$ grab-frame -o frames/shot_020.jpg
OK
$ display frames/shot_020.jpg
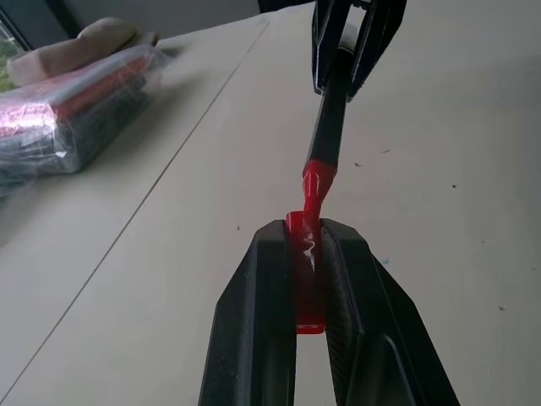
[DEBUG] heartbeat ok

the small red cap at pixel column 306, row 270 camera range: 0.085 m
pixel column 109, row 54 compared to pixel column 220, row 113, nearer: pixel column 220, row 113
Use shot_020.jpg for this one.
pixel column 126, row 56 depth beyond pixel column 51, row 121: 0.069 m
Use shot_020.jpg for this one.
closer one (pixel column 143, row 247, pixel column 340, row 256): pixel column 340, row 256
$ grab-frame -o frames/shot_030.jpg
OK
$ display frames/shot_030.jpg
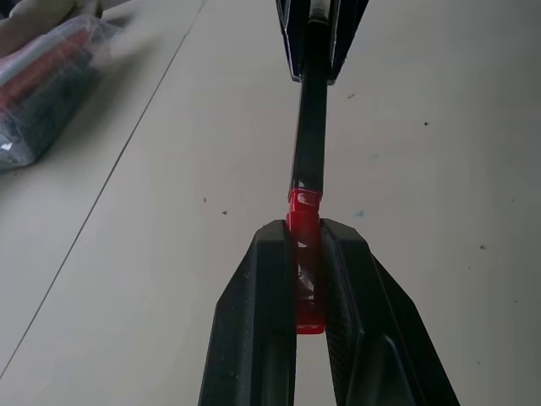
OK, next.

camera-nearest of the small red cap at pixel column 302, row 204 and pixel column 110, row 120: the small red cap at pixel column 302, row 204
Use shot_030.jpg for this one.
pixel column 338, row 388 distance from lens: 0.070 m
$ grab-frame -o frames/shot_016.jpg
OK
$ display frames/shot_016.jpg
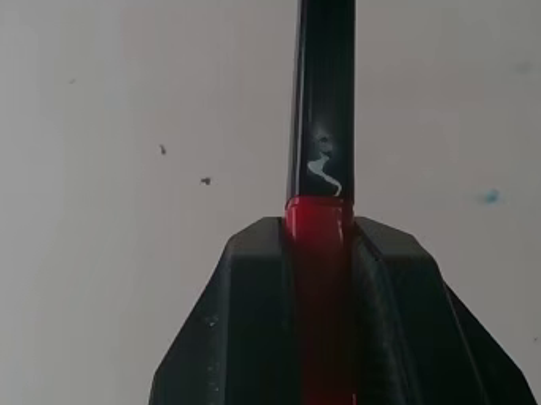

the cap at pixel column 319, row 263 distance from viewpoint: 0.090 m
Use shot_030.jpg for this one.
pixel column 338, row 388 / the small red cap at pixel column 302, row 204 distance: 0.045 m
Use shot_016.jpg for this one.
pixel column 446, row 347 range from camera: 0.067 m
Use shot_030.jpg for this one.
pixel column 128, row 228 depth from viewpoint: 0.212 m
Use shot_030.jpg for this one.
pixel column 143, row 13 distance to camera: 0.452 m
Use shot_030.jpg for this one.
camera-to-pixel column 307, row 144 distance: 0.101 m
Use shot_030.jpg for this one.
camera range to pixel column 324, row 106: 0.107 m
